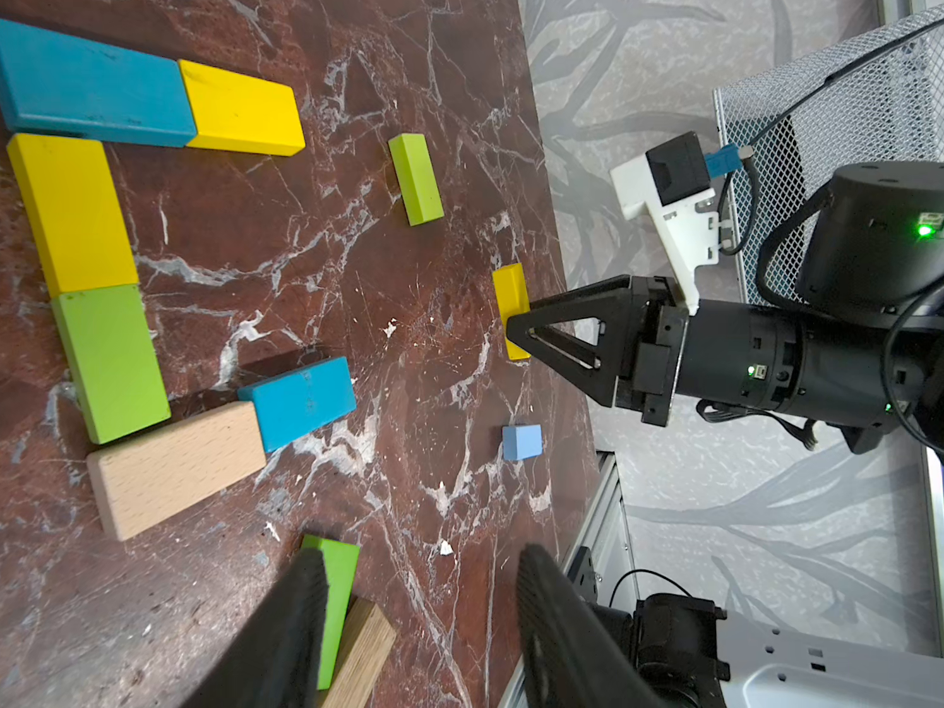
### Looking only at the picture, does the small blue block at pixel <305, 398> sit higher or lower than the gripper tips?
higher

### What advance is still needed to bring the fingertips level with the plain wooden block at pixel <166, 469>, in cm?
~5.8cm

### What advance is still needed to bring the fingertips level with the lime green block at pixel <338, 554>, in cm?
~8.4cm

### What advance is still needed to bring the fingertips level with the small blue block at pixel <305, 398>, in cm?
~11.3cm

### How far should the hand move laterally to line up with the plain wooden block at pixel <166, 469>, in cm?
left by 9.6cm

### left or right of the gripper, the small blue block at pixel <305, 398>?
left

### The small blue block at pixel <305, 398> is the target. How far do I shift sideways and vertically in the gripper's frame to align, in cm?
left by 5.9cm, down by 3.9cm

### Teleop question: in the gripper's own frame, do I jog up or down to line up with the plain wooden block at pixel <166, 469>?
down

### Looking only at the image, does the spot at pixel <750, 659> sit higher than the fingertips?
no

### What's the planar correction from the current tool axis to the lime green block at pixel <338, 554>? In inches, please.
left by 1.7in, down by 4.3in

